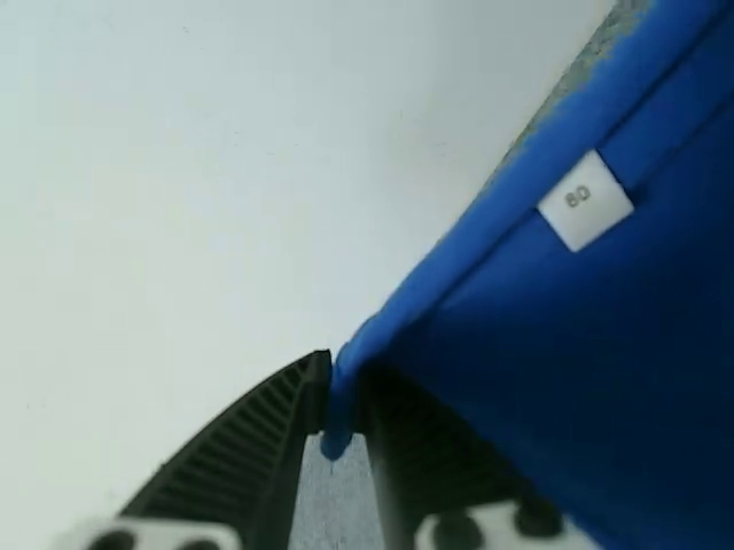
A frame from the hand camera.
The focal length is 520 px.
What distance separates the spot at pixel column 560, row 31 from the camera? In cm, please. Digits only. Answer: 29.4
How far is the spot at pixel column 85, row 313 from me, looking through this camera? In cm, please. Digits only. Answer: 28.3
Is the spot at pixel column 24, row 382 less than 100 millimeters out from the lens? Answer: no
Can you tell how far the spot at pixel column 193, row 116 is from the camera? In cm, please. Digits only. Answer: 24.8
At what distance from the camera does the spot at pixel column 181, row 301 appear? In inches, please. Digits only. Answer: 11.8
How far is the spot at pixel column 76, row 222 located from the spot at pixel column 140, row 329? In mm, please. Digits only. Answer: 73
